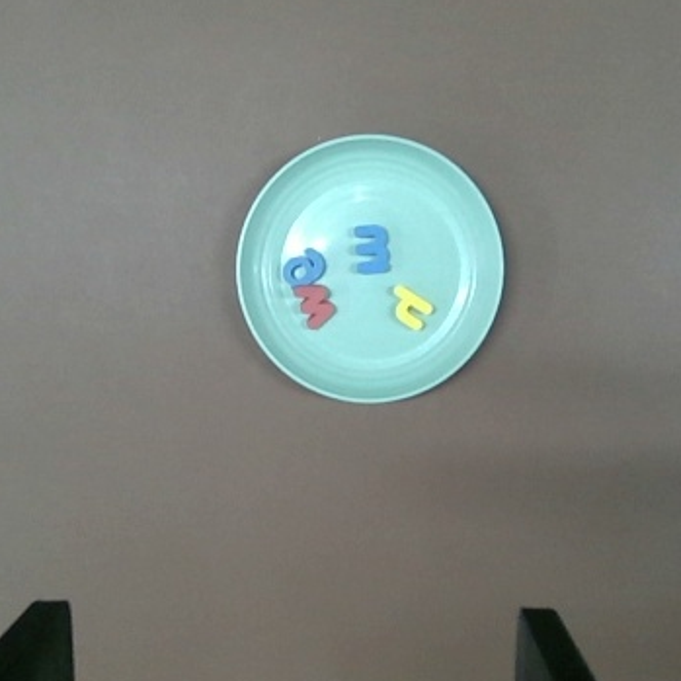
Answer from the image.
Compute the distance along the gripper's forward axis from the finger tips to the green plate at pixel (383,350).
[A] 28.6 cm [B] 65.3 cm [C] 98.8 cm [D] 43.2 cm
[D]
Aligning with the green plate. Lateral correction? Vertical correction?
[A] 4.0 cm to the right, 3.2 cm up [B] 4.0 cm to the left, 3.2 cm down [C] 4.0 cm to the left, 3.2 cm up [D] 4.0 cm to the right, 3.2 cm down
[A]
